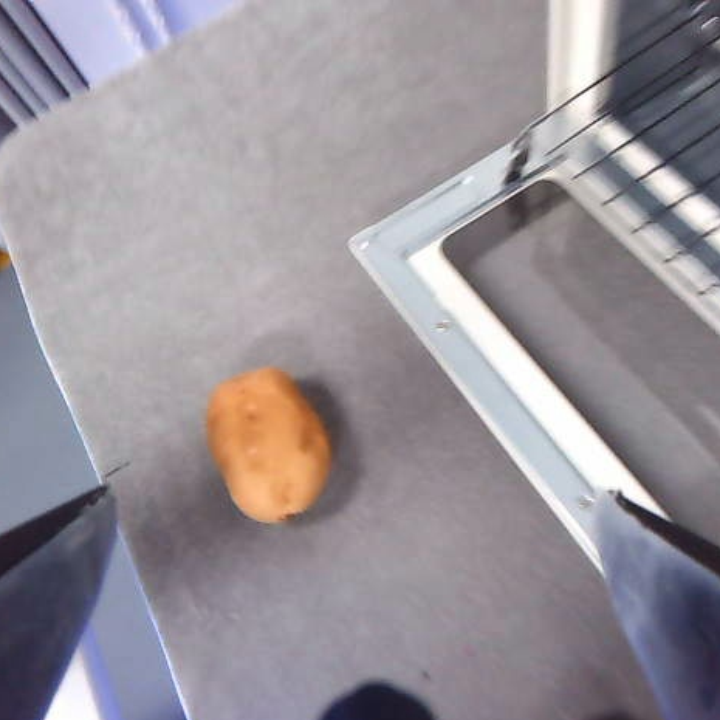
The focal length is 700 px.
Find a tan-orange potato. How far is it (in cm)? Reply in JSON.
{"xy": [267, 443], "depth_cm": 37.5}
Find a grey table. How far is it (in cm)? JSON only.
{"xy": [250, 186], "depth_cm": 52.4}
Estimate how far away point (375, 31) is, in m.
0.565
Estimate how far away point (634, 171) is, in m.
0.417
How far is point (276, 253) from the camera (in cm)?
49.6
